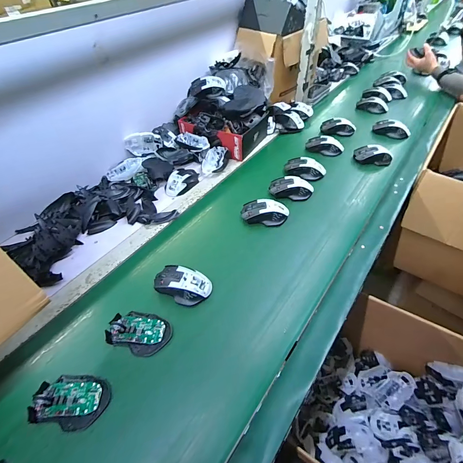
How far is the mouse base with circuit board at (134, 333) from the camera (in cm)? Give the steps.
Endpoints: (104, 333), (172, 333)
Physical size ≈ 12.5 cm
Apparent size = 172 - 104 = 68 px
Focal length ≈ 270 px
Distance = focal length * physical size / apparent size = 270 * 12.5 / 68 = 49.6 cm
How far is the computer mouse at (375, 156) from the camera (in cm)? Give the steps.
Endpoints: (353, 153), (392, 157)
Physical size ≈ 12.1 cm
Apparent size = sqrt((392 - 353)^2 + (157 - 153)^2) = 39 px
Distance = focal length * physical size / apparent size = 270 * 12.1 / 39 = 83.8 cm
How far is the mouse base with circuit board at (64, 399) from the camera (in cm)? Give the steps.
Endpoints: (28, 406), (108, 406)
Physical size ≈ 12.6 cm
Apparent size = 108 - 28 = 80 px
Distance = focal length * physical size / apparent size = 270 * 12.6 / 80 = 42.5 cm
